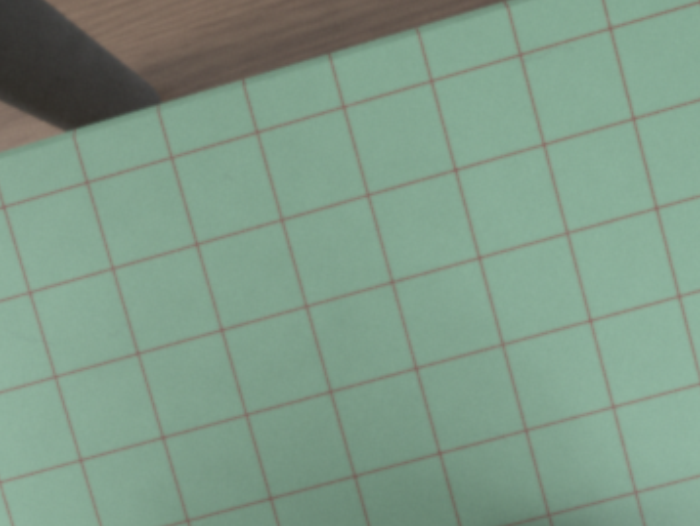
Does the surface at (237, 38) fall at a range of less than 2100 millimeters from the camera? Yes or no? Yes
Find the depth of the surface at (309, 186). 169 millimeters
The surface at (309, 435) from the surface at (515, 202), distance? 67 millimeters
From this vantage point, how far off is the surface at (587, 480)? 162 millimeters
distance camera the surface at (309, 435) 167 millimeters
